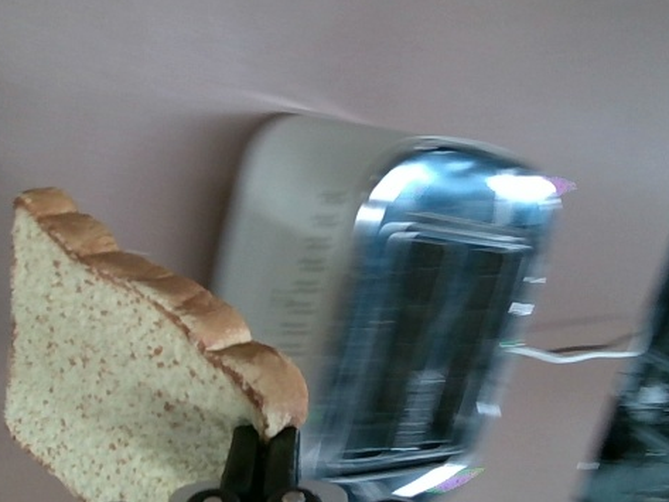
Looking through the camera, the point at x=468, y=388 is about 0.369 meters away.
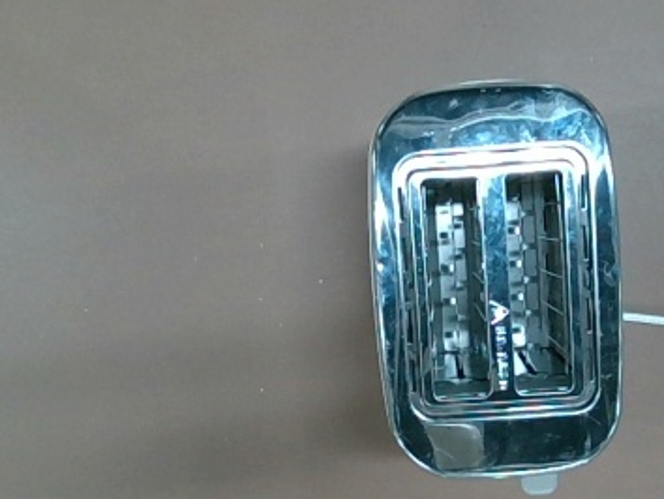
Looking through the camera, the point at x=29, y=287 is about 0.671 meters away.
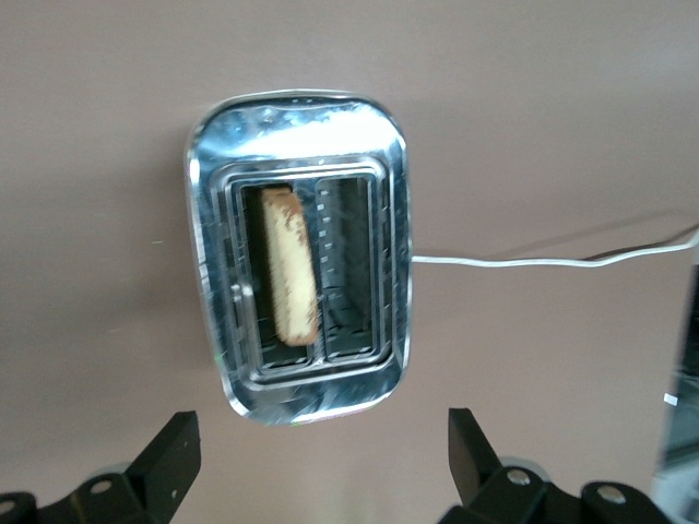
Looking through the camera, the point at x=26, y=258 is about 0.415 meters away.
